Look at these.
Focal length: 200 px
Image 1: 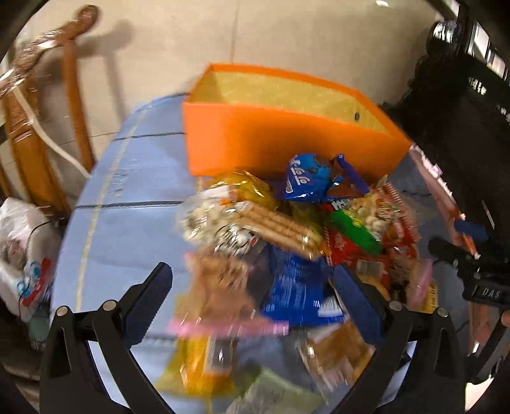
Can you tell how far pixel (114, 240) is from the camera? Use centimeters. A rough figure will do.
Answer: 18
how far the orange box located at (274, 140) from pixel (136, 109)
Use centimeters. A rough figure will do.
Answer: 39
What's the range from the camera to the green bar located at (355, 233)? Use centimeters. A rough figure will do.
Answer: 19
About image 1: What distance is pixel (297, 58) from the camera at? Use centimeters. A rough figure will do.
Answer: 33
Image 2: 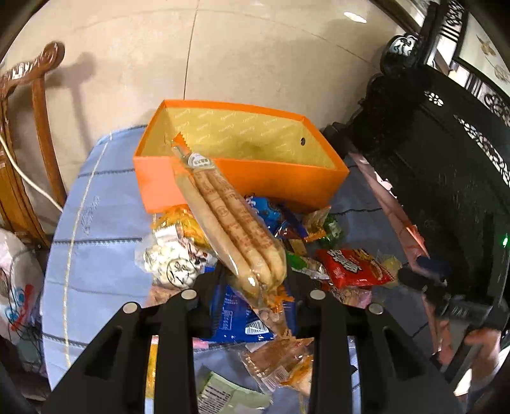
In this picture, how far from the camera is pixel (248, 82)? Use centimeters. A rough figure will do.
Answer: 39
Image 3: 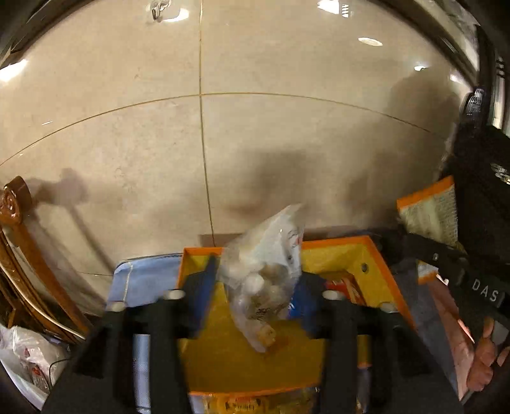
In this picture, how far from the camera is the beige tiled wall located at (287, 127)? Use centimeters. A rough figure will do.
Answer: 23
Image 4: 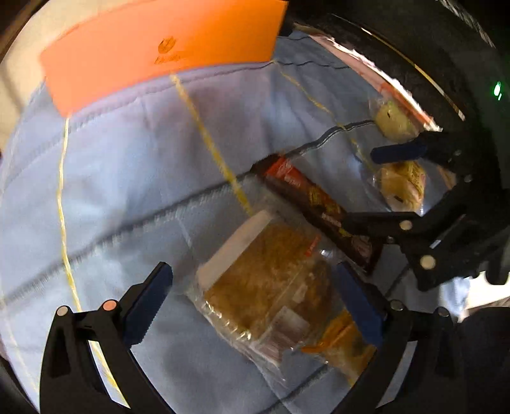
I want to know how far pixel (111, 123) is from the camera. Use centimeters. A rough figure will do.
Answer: 16
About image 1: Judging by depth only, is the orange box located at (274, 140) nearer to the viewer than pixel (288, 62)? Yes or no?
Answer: yes
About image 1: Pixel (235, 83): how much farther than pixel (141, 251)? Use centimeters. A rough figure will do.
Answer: 14
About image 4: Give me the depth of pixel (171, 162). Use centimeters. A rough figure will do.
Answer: 16
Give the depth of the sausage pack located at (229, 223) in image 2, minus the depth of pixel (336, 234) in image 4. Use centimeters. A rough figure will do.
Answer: -3
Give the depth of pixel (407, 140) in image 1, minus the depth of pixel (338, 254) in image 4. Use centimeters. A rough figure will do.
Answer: 8
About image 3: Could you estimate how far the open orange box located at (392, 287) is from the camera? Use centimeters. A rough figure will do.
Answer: 25
